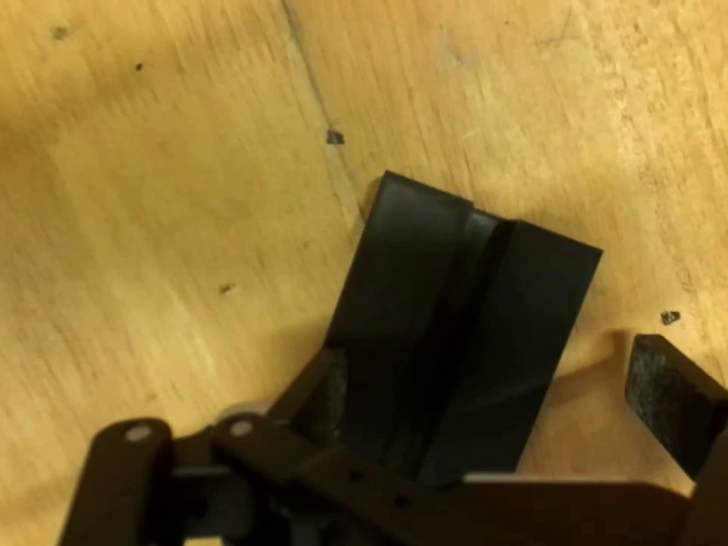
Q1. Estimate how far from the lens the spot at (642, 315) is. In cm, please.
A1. 16.6

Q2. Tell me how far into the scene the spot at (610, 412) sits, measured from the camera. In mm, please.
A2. 169

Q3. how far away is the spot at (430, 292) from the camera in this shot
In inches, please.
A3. 6.1

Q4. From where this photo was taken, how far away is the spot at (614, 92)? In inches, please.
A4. 6.2

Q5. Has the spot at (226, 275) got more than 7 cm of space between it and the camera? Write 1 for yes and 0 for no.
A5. 1

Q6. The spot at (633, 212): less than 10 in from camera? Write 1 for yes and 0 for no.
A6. 1

